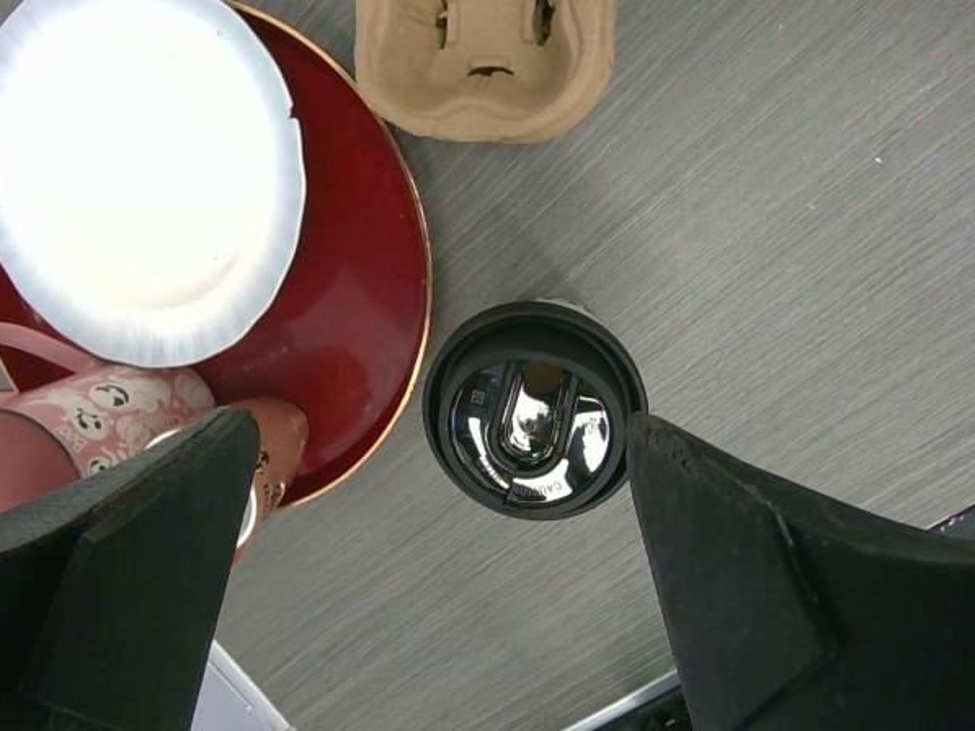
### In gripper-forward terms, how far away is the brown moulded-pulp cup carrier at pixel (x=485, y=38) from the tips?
8.6 inches.

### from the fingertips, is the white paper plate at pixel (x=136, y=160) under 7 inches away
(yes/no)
No.

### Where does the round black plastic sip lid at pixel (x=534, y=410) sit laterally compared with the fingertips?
1.3 inches right.

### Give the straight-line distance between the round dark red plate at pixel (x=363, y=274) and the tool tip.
9.1 inches.

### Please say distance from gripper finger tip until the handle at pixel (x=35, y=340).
12.4 inches.

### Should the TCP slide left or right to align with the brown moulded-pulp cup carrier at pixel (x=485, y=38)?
Right.

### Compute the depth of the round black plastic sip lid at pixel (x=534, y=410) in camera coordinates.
9.4 inches.

